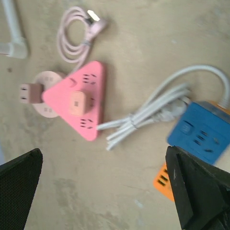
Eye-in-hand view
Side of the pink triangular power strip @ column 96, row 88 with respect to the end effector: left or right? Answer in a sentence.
The lateral correction needed for the pink triangular power strip @ column 96, row 88 is to the left.
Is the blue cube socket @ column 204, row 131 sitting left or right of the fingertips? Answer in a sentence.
With respect to the fingers, the blue cube socket @ column 204, row 131 is located on the right.
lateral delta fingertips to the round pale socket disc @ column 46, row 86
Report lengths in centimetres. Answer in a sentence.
Seen from the wrist camera, the round pale socket disc @ column 46, row 86 is offset from the fingertips by 14.6 centimetres to the left.
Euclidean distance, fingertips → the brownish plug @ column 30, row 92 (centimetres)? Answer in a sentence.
Measured from the fingertips, the brownish plug @ column 30, row 92 is 31.8 centimetres away.
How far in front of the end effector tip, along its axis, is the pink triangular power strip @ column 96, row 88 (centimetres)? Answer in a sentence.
In the gripper's forward direction, the gap from the tips to the pink triangular power strip @ column 96, row 88 measures 21.0 centimetres.
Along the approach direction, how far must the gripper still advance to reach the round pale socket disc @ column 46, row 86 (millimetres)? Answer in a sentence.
The round pale socket disc @ column 46, row 86 lies ahead of the gripper tips, along the gripper axis, by 262 millimetres.
